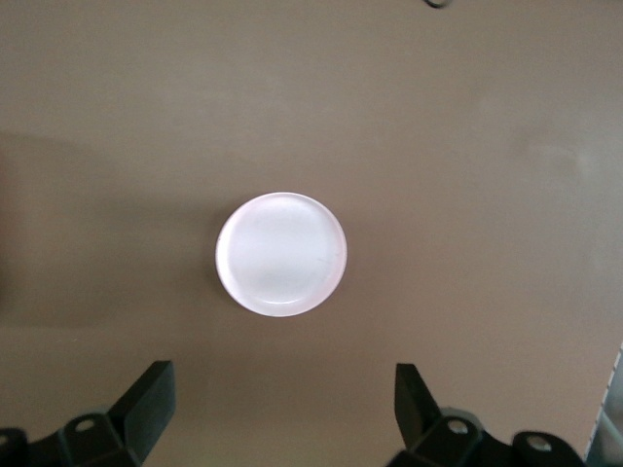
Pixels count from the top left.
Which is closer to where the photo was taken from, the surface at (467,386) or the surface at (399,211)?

the surface at (399,211)

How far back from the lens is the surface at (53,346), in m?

approximately 0.532 meters

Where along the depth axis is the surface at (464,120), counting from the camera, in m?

approximately 0.561 meters

